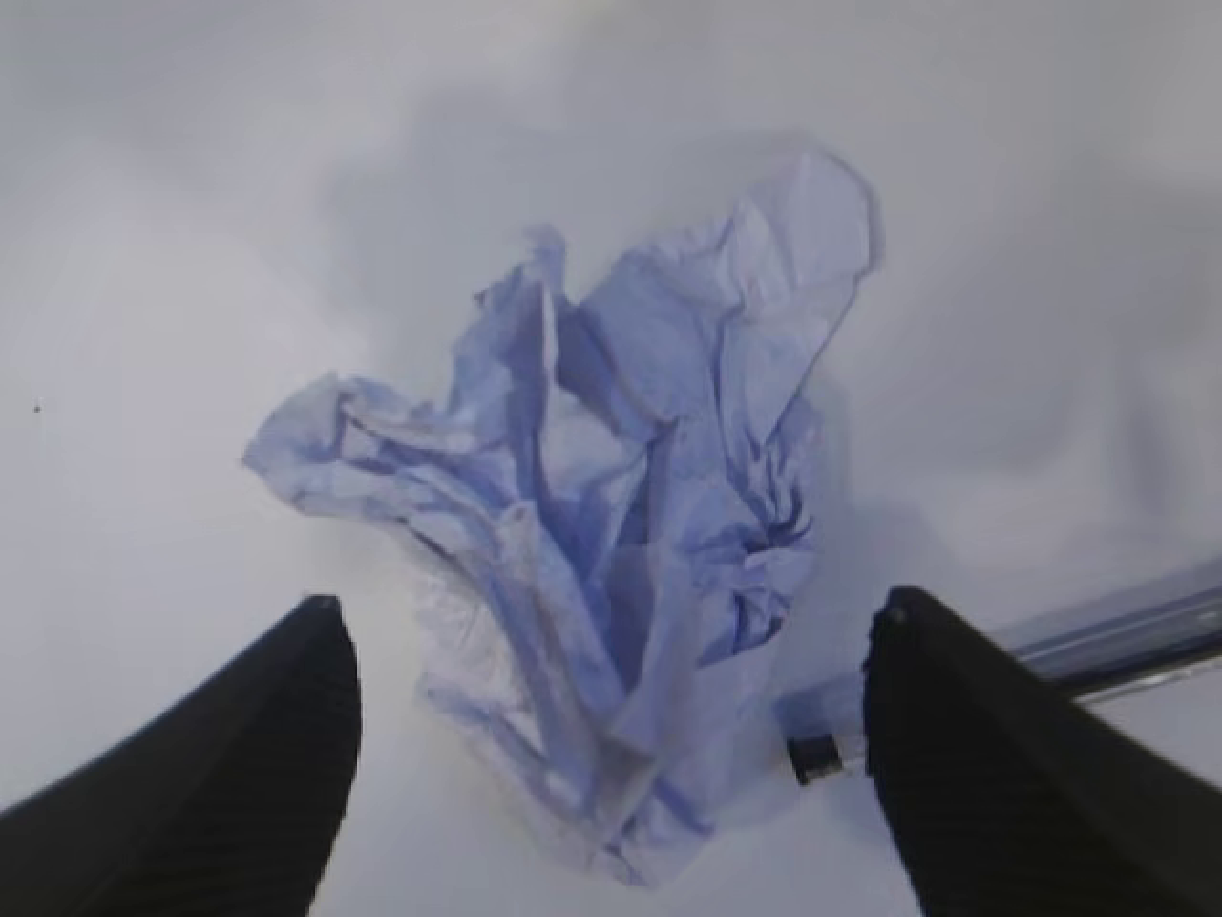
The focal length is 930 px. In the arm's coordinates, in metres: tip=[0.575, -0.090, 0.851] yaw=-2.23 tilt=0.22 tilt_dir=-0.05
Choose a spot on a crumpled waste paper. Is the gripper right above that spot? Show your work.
Crumpled waste paper: pixel (611, 554)
Going straight down, the gripper lands at: (606, 618)
Offset right in the image ≈ 0.000 m
Offset up in the image ≈ 0.008 m
Image right, in the arm's axes = (cos(yaw), sin(yaw)) = (cos(-2.23), sin(-2.23)) = (-0.612, -0.790)
Image up, in the arm's axes = (-sin(yaw), cos(yaw)) = (0.790, -0.612)
Move = offset right · image right + offset up · image up = 0.000 · (-0.612, -0.790) + 0.008 · (0.790, -0.612) = (0.006, -0.005) m
Target = tip + move = (0.575, -0.090) + (0.006, -0.005) = (0.581, -0.095) m
Distance to move = √(0.006² + (-0.005)²) = 0.008 m
Lined up (within 0.02 m)? 0.008 < 0.02, so yes
